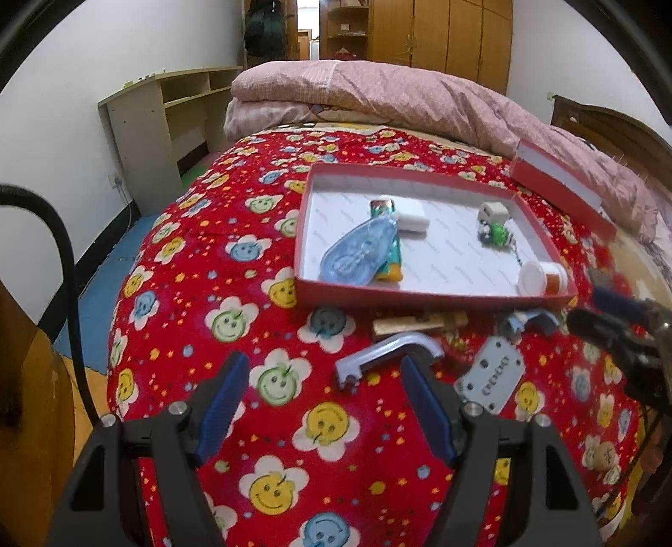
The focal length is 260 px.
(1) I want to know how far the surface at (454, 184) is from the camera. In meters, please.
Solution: 0.290 m
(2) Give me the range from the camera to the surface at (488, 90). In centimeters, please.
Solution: 64.5 cm
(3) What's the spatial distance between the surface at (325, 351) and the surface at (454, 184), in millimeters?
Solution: 254 mm
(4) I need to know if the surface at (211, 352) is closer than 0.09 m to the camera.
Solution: no
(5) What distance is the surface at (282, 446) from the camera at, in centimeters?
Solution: 13.1 cm
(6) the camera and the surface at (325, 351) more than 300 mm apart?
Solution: no
